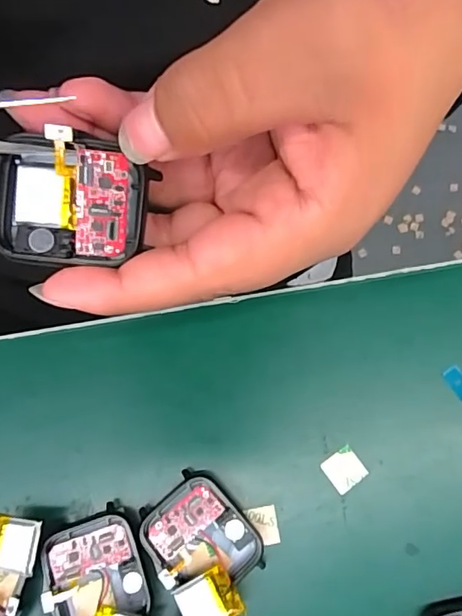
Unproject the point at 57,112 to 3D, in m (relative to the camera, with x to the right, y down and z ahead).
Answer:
(-0.051, -0.057, 0.155)

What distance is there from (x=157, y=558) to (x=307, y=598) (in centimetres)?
6.3

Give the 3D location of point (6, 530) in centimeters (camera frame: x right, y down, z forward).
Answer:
(-8.5, 8.5, 19.4)

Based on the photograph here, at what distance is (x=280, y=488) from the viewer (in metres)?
0.210

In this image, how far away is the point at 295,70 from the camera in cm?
11.7

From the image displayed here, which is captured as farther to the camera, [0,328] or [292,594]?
[0,328]

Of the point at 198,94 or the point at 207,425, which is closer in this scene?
the point at 198,94

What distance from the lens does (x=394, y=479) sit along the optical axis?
210 millimetres

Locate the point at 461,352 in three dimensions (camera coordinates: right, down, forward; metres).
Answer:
(0.105, 0.020, 0.223)

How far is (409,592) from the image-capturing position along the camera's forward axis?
0.198 meters

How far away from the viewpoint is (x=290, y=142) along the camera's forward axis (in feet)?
0.453

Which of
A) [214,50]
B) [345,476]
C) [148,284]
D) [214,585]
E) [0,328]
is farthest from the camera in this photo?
[0,328]

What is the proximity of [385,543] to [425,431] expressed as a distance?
50 mm

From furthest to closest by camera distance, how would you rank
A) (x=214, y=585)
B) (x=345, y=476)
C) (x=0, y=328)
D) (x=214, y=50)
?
(x=0, y=328), (x=345, y=476), (x=214, y=585), (x=214, y=50)

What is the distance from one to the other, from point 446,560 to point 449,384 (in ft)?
0.242

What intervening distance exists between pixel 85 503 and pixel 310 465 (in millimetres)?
97

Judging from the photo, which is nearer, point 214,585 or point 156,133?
point 156,133

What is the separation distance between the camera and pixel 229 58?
11.9 cm

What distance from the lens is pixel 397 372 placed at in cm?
22.4

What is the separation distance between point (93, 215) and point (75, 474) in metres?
0.119

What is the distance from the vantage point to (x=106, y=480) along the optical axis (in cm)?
21.4

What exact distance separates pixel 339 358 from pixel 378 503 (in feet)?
0.210

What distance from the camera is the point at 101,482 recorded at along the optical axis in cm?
21.3
